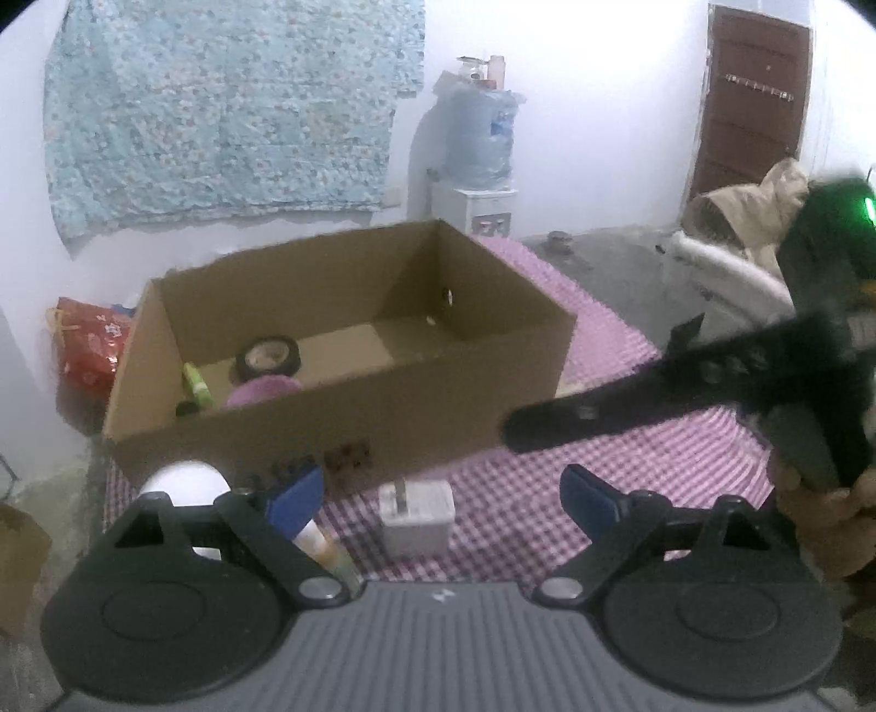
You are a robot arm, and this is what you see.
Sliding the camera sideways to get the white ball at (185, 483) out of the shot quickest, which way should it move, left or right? right
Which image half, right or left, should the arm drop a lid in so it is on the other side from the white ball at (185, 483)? right
